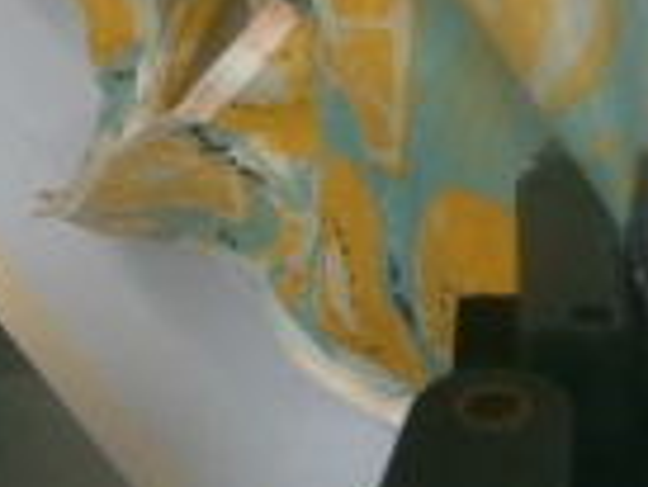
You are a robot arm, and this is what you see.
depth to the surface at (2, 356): 59.9 centimeters
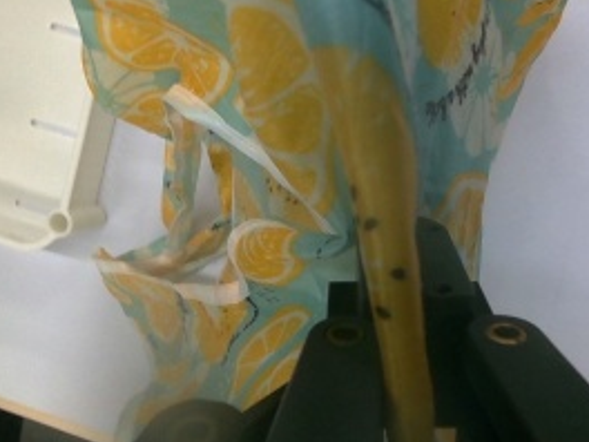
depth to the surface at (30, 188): 34.6 centimeters
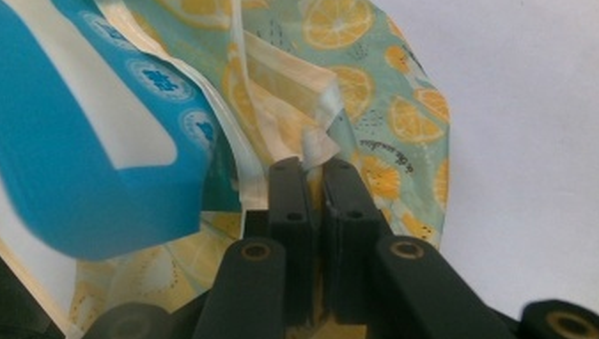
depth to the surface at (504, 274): 27.0 centimeters
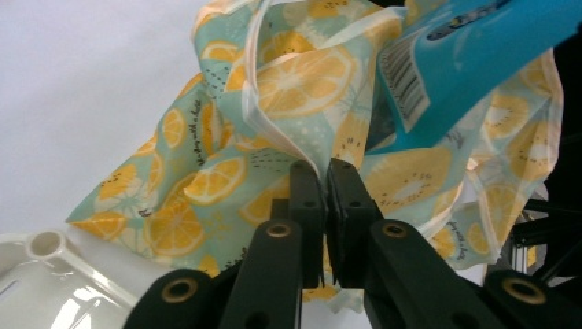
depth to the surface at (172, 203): 20.3 centimeters
